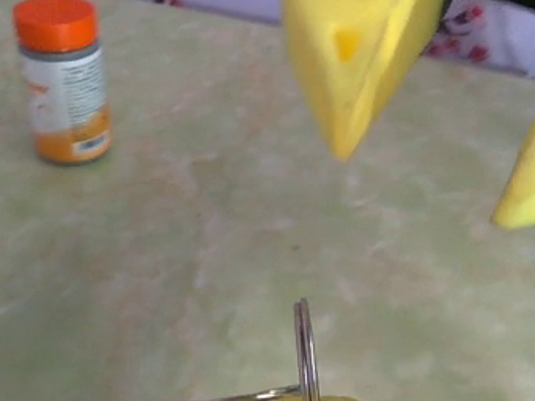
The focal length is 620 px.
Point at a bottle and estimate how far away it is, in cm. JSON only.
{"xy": [57, 25], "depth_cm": 38.7}
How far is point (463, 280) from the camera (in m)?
0.398
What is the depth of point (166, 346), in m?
0.333
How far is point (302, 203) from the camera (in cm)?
44.4
